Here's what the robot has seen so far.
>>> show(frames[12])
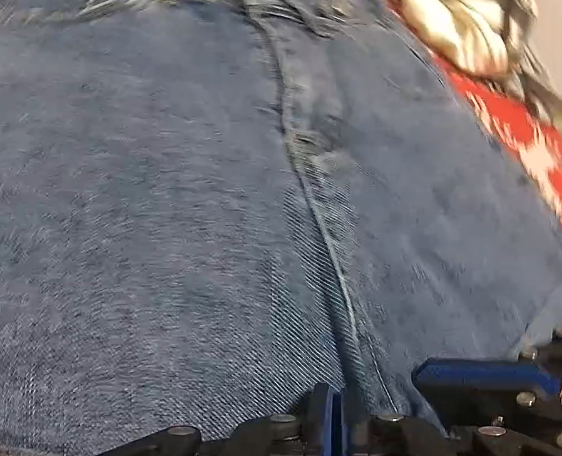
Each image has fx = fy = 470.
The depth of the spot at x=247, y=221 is 19 centimeters.
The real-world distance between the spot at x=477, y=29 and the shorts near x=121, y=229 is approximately 41 centimeters.
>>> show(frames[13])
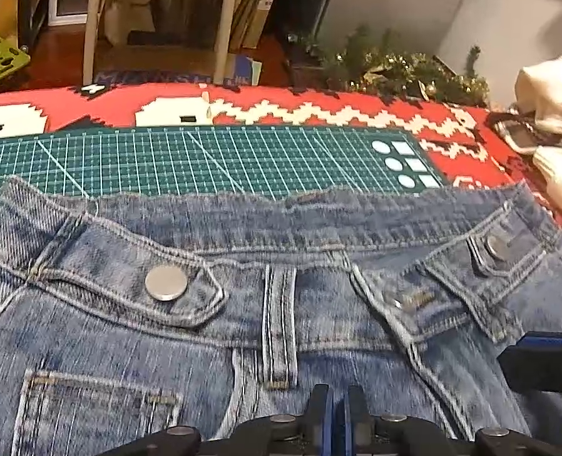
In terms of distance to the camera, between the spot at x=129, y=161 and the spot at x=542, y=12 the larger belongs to the spot at x=542, y=12.
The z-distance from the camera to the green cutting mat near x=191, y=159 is 26 centimeters.
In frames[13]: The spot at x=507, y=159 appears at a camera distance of 36 centimeters.
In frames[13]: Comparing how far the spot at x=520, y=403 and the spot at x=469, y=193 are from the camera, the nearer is the spot at x=520, y=403.
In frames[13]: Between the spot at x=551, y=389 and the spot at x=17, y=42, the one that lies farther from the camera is the spot at x=17, y=42.
